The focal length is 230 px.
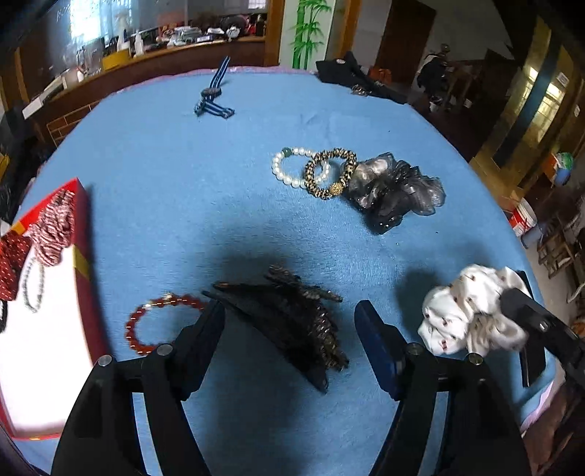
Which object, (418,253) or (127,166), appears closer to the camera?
(418,253)

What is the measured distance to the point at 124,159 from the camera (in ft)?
0.767

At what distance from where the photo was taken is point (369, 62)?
290.3cm

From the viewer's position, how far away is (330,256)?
189mm

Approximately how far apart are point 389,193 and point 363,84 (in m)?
0.466

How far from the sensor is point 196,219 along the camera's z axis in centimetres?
19.4

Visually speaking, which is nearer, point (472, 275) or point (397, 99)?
point (472, 275)

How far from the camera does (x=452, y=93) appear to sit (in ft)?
5.986

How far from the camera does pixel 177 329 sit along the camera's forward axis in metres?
0.141

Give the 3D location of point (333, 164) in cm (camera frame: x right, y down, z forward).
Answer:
(5.3, -9.9, 25.9)

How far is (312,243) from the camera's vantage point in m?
0.193

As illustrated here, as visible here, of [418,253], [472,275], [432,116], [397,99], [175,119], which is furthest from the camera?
[432,116]

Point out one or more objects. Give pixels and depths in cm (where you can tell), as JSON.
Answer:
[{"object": "red bead bracelet", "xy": [153, 322]}, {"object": "black beaded hair clip", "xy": [288, 322], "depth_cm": 14.5}, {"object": "white patterned fabric scrunchie", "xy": [460, 311], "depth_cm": 10.8}, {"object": "blue cloth table", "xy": [164, 164], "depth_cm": 23.1}, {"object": "red gift box", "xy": [82, 255]}]

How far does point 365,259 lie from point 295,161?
5.56 inches

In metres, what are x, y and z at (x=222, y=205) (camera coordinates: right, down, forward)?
(-0.065, -0.038, 0.206)

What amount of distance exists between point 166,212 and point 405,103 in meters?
0.625

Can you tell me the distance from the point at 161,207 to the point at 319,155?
0.173 meters

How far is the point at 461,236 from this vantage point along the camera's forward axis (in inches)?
8.89
